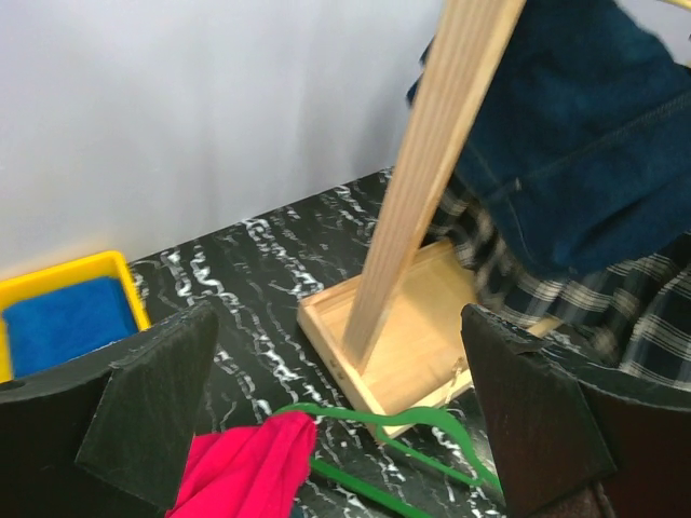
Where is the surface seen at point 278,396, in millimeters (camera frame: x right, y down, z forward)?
(-99, 192, 603)

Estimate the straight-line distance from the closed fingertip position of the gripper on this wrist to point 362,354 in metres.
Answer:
0.424

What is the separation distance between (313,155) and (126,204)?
344mm

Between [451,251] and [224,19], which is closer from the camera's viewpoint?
[224,19]

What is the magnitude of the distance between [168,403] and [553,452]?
91 mm

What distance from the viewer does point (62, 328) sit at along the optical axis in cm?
57.7

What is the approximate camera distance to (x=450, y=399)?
0.636 m

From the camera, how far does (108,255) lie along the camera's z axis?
63.8 cm

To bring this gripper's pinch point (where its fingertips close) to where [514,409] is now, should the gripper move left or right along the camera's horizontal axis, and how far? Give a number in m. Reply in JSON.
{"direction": "right", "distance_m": 0.044}

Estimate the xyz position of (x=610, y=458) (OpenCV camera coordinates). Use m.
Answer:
(0.043, 0.032, 0.069)

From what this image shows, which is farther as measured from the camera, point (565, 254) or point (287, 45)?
point (287, 45)

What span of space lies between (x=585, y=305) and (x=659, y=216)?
0.236 m

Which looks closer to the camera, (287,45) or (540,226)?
(540,226)

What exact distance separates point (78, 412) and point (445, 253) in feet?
2.559

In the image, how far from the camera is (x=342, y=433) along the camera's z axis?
1.915 ft

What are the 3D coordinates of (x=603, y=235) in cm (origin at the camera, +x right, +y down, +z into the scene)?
(28.4, -3.0, 46.4)

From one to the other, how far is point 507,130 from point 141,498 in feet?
1.672

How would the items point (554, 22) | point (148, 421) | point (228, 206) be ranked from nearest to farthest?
point (148, 421), point (554, 22), point (228, 206)

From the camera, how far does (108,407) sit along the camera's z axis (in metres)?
0.080

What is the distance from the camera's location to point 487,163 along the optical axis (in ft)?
1.734

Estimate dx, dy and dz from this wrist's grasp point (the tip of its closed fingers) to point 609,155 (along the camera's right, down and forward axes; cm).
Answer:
(26.8, -12.8, 27.3)

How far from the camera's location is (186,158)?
0.633 m

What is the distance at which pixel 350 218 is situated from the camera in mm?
866

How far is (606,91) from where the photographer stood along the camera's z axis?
40.5 centimetres

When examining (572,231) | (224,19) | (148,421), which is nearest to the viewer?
(148,421)

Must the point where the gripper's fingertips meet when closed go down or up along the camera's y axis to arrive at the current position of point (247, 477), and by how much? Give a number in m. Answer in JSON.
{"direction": "down", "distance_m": 0.195}

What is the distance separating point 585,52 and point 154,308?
2.153 ft
